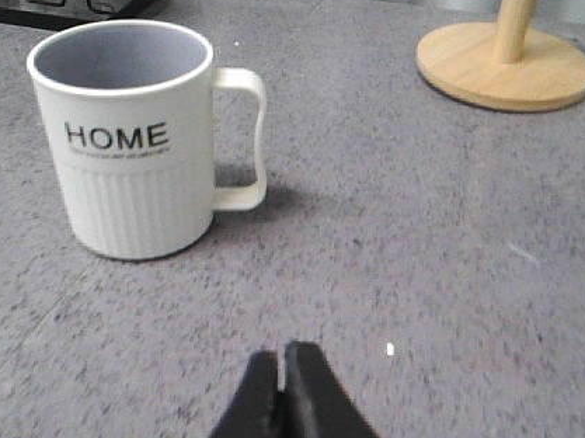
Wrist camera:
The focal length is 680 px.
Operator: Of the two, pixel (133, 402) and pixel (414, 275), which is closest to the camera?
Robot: Pixel (133, 402).
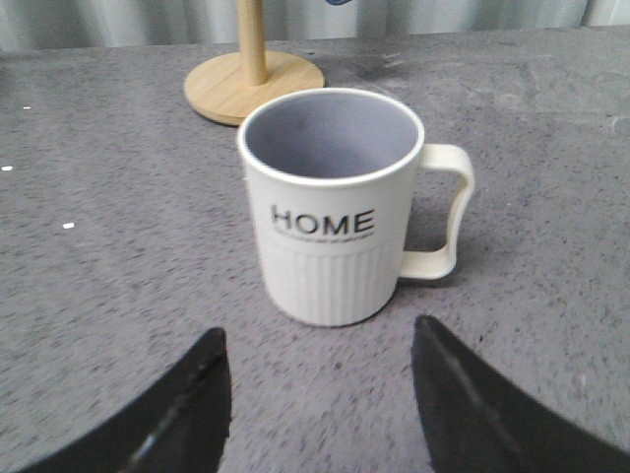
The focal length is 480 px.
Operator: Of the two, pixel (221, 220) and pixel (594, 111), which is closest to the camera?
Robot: Pixel (221, 220).
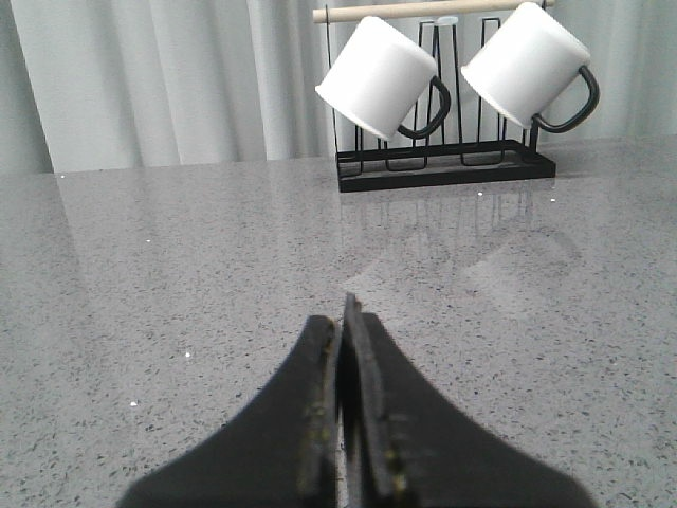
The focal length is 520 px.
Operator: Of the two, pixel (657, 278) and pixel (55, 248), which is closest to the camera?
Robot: Pixel (657, 278).
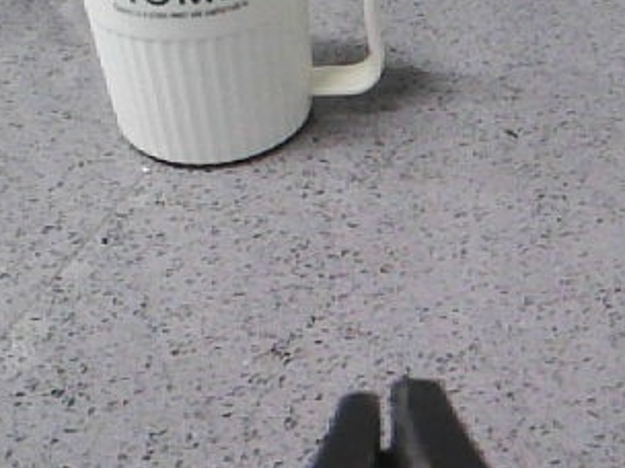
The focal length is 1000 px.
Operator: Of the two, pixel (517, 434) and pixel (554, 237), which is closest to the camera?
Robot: Pixel (517, 434).
